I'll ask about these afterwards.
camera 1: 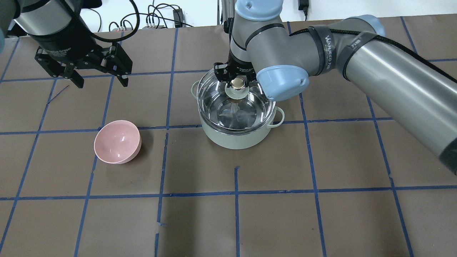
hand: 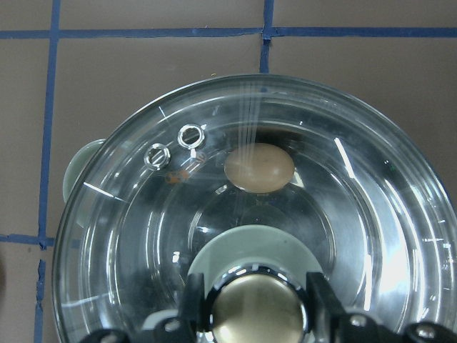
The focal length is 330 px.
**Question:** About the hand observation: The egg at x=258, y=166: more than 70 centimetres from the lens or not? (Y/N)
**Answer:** N

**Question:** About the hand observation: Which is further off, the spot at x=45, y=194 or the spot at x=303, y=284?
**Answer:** The spot at x=45, y=194

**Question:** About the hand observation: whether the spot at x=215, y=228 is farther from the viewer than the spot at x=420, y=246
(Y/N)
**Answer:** Y

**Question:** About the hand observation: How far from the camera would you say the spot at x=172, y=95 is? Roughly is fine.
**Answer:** 20 centimetres

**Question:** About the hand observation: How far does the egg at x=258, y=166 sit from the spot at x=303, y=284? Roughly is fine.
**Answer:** 14 centimetres

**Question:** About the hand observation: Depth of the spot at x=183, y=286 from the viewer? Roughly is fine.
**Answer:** 26 centimetres

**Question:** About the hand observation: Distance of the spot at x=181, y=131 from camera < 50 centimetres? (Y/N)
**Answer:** Y

